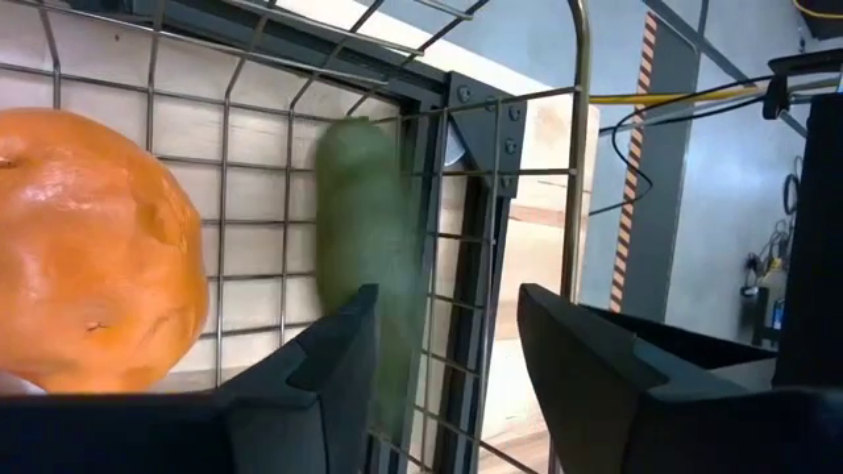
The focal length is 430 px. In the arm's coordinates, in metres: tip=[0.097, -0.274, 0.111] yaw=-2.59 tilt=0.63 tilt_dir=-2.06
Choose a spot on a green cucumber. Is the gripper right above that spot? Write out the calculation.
Green cucumber: at (366, 237)
Where the gripper would land: (307, 258)
Offset right in the picture ≈ 0.025 m
Offset up in the picture ≈ 0.010 m
Picture right, in the arm's axes = (cos(yaw), sin(yaw)) = (cos(-2.59), sin(-2.59)) = (-0.852, -0.524)
Picture up, in the arm's axes = (-sin(yaw), cos(yaw)) = (0.524, -0.852)
Move = offset right × picture right + offset up × picture up = 0.025 × (-0.852, -0.524) + 0.010 × (0.524, -0.852) = (-0.016, -0.022) m
Target = tip + move = (0.097, -0.274) + (-0.016, -0.022) = (0.081, -0.296) m
Distance to move = √((-0.016)² + (-0.022)²) = 0.027 m
Lined up (within 0.02 m)? 0.027 ≥ 0.02, so no
